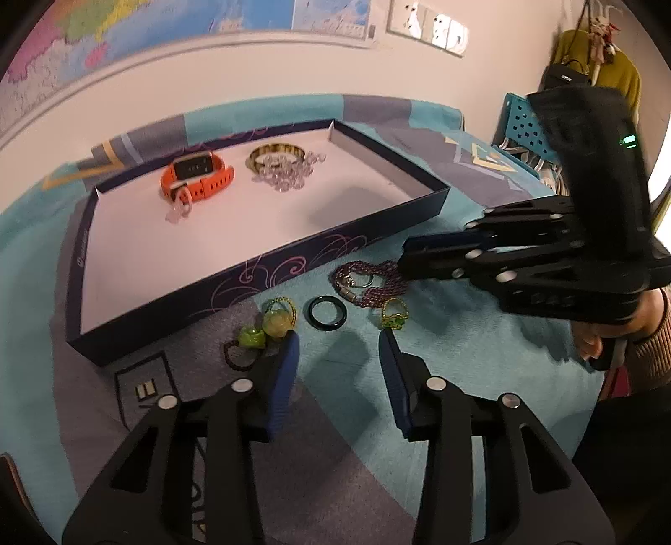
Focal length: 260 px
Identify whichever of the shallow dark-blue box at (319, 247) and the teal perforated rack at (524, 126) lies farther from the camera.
My answer is the teal perforated rack.
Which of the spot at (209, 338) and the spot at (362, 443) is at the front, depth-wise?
That's the spot at (362, 443).
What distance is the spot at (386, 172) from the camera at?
10.1 inches from the camera.
